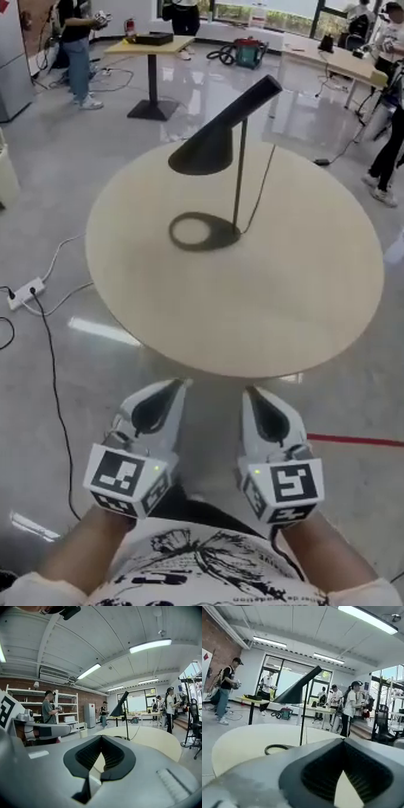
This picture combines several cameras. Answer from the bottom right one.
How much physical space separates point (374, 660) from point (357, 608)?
8.906 feet

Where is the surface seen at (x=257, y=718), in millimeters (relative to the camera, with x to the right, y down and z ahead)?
(-1373, 359, 3557)

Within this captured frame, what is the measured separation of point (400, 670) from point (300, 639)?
18.251 feet

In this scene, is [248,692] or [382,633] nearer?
[382,633]

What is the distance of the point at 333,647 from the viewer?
3020 mm

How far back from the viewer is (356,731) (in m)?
3.226

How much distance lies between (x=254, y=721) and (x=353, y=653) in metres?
3.633

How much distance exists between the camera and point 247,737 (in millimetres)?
735

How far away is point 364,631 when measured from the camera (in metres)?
1.807

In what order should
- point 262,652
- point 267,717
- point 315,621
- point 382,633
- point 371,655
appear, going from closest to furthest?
1. point 382,633
2. point 315,621
3. point 371,655
4. point 267,717
5. point 262,652

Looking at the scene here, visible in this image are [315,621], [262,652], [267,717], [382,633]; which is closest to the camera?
[382,633]

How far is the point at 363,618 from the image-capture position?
44.70 inches

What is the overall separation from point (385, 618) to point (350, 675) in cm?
344.5

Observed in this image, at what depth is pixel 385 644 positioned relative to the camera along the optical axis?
1.923m

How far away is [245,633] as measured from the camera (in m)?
3.562

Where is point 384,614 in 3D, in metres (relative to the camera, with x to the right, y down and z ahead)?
(1.239, -1.477, 1.063)

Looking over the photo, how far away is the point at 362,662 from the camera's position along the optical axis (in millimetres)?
3135

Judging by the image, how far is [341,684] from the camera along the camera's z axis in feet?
15.033

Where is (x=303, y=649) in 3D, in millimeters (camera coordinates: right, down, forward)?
(-60, -2134, 3877)

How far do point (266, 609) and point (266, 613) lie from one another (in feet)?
0.632

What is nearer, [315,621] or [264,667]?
[315,621]

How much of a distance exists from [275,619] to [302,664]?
2.488 m

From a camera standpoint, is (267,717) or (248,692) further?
(248,692)
